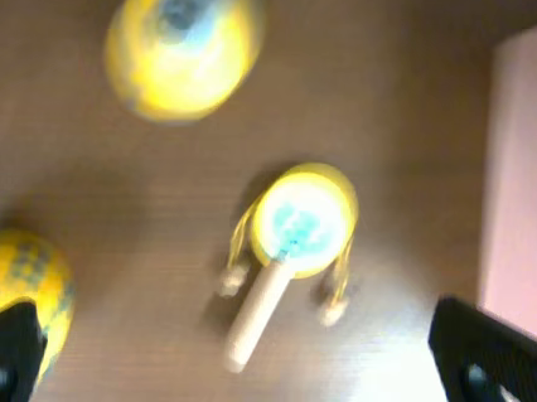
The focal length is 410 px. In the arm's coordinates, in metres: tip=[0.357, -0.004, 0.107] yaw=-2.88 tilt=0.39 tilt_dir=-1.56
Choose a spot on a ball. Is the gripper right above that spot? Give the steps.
Ball: at (184, 30)
Spot straight below the gripper: (215, 222)
Error right in the picture ≈ -0.014 m
Error up in the picture ≈ 0.082 m
Picture right, in the arm's axes = (cos(yaw), sin(yaw)) = (cos(-2.88), sin(-2.88)) = (-0.966, -0.259)
Picture up, in the arm's axes = (-sin(yaw), cos(yaw)) = (0.259, -0.966)
Move = error right * picture right + error up * picture up = -0.014 * (-0.966, -0.259) + 0.082 * (0.259, -0.966) = (0.035, -0.076) m
Target = tip + move = (0.357, -0.004) + (0.035, -0.076) = (0.392, -0.080) m
Length of the move = sqrt(0.035^2 + (-0.076)^2) = 0.084 m
Lined up (within 0.02 m)? 0.084 >= 0.02, so no
